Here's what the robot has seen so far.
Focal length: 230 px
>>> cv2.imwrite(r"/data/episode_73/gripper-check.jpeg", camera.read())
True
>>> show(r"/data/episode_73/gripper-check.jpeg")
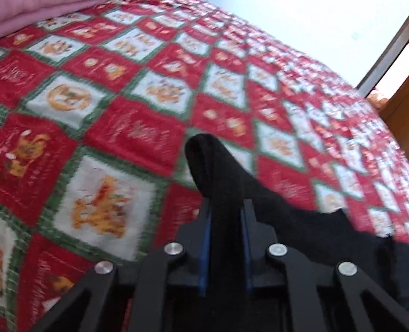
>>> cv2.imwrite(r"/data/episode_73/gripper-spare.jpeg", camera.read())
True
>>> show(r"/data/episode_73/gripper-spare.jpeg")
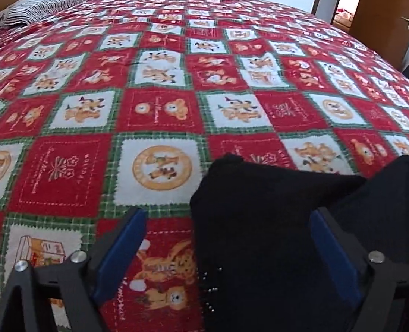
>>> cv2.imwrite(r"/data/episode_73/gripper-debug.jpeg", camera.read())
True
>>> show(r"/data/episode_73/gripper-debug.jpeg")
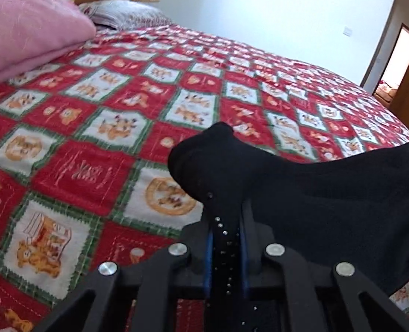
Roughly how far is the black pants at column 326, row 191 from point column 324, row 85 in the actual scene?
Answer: 96.4 centimetres
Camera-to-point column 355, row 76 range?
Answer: 203.5 centimetres
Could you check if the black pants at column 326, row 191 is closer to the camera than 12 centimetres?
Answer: no
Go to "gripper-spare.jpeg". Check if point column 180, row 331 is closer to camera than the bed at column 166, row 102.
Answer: yes
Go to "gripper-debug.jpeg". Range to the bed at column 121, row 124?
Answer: 30.1 centimetres
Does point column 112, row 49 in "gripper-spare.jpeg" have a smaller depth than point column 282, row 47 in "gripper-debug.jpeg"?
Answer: yes
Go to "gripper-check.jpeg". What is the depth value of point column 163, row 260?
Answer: 7.2 centimetres
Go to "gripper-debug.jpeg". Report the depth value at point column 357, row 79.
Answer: 205.9 centimetres
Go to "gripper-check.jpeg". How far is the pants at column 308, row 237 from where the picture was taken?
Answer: 20.4 centimetres
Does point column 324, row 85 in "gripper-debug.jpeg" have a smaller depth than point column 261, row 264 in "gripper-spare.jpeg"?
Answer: no
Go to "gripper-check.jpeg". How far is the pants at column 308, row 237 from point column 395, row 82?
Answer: 505.0 centimetres
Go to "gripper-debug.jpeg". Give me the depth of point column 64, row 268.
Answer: 14.8 centimetres
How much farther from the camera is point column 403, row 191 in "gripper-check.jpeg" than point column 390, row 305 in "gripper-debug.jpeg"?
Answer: 49.7 centimetres
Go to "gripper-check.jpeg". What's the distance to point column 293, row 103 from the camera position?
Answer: 50.8 centimetres
